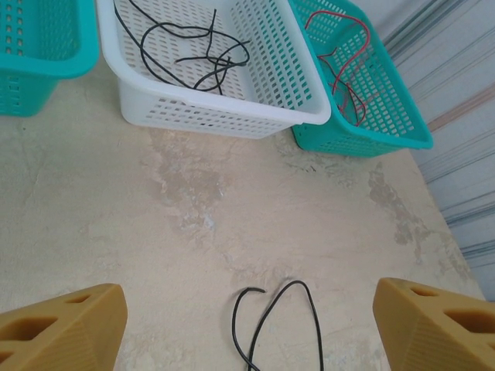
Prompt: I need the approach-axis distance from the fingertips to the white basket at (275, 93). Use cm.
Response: 38 centimetres.

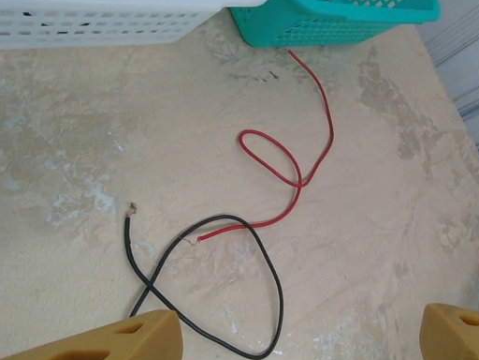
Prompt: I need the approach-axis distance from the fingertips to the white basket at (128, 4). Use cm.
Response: 15 centimetres.

